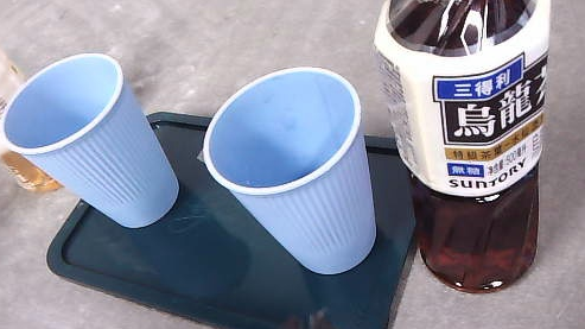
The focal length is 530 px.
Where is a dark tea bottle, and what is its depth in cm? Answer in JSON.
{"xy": [463, 32], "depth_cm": 17.4}
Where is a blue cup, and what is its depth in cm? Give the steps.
Location: (75, 119)
Opposite edges: (45, 69), (125, 225)
Size in the image = √((125 - 45)² + (225 - 69)²) = 175 px
True size ≈ 11.8 cm
Depth = focal length · true size / size in the image = 530 · 11.8 / 175 = 35.7 cm
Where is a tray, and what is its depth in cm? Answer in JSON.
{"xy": [207, 266], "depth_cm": 36.4}
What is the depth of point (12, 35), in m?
0.633
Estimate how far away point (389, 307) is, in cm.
30.8
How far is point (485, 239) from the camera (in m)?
0.259
